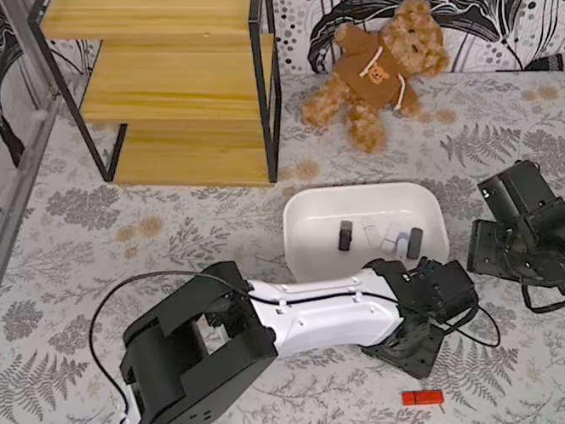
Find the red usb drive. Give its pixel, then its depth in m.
(435, 397), 0.844 m
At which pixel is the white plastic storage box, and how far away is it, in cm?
(331, 226), 102.0 cm
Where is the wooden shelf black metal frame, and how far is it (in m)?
(171, 72), 1.015 m
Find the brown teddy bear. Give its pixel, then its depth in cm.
(377, 70), 112.0 cm
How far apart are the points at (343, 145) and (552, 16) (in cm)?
47.0
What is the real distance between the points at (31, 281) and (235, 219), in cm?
32.6
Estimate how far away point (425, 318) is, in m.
0.643
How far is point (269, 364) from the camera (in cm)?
49.0
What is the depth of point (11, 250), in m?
1.009
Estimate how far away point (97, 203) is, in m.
1.058
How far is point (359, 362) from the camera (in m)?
0.881
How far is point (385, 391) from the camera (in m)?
0.857
